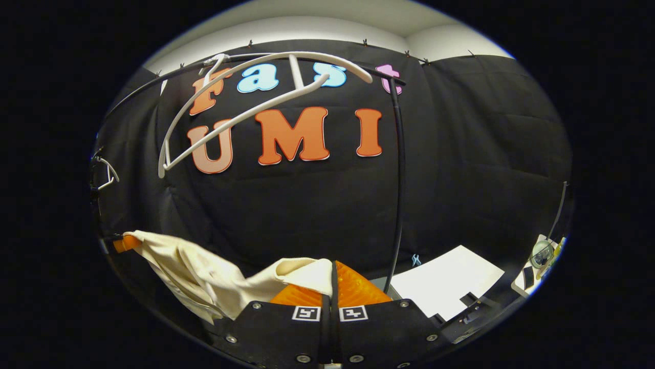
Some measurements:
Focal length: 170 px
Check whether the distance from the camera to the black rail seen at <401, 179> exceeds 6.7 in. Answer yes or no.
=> yes
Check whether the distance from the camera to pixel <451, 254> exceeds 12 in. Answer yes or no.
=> yes
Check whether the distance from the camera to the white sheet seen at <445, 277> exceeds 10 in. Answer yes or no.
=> yes
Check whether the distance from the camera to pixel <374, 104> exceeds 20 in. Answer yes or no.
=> yes
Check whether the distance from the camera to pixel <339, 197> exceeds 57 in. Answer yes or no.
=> no
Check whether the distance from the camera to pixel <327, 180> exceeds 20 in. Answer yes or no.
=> yes
